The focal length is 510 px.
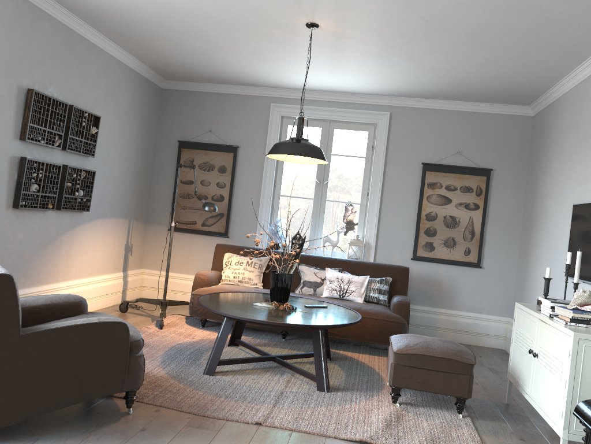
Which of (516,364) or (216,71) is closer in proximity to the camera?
(516,364)

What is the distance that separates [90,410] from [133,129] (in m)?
3.73

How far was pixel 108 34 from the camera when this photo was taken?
4.87 m

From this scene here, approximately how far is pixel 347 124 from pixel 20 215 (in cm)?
366

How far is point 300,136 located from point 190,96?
2.80 m

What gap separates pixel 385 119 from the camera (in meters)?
6.03

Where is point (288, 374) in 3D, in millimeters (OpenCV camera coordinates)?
(-50, 1175, 3868)

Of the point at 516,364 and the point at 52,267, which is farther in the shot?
the point at 52,267

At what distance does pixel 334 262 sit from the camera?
5511 mm

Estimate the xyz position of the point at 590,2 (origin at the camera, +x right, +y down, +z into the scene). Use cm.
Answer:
(184, -135, 319)

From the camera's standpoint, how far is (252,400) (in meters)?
3.27

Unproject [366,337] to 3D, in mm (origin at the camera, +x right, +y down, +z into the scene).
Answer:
(650, 1089, 4703)

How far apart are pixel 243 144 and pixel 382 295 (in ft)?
8.31

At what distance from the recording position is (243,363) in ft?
12.7

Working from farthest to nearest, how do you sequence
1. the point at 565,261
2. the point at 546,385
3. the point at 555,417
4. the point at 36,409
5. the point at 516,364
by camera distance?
the point at 565,261 → the point at 516,364 → the point at 546,385 → the point at 555,417 → the point at 36,409

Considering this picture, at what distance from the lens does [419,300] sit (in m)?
5.95

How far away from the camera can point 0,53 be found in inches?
148

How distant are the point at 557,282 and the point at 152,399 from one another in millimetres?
3494

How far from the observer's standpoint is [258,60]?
516cm

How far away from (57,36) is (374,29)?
2.68 meters

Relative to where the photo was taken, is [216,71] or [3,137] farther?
[216,71]

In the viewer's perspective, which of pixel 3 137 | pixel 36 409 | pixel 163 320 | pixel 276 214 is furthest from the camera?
pixel 276 214

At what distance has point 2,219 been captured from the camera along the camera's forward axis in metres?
3.98
